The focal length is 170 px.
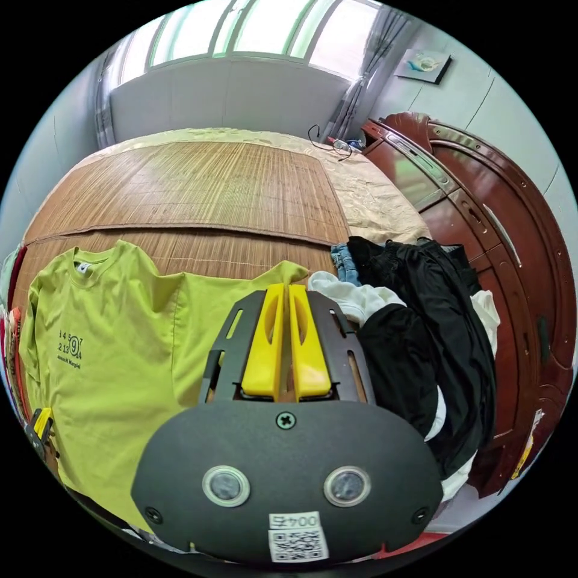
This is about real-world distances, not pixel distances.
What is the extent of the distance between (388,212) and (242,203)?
1.756 feet

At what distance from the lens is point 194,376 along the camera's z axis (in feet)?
0.68

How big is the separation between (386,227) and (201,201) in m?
0.58

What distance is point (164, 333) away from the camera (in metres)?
0.22

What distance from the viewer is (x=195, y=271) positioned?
0.934 ft

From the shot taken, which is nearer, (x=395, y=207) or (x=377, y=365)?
(x=377, y=365)

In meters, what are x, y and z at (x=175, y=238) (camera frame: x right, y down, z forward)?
(-0.244, -0.119, 0.299)

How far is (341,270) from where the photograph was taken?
356mm

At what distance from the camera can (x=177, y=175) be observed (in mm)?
381

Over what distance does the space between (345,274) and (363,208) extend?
35.8 cm

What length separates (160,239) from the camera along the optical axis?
288 millimetres

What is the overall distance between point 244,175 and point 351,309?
0.50 metres

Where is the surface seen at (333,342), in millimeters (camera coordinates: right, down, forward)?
(21, 23, 77)

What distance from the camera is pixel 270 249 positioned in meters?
0.35

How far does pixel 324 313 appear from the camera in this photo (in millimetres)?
93

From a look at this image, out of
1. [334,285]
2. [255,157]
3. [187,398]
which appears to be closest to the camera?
[187,398]

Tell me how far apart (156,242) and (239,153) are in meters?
0.52

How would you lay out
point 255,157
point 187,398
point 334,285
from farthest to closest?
point 255,157 → point 334,285 → point 187,398

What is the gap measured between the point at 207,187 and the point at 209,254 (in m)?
0.24

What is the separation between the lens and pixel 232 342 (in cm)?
7.7

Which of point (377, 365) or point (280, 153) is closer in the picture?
point (377, 365)

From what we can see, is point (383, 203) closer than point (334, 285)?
No

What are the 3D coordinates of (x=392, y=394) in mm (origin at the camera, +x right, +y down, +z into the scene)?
(141, 138, 182)
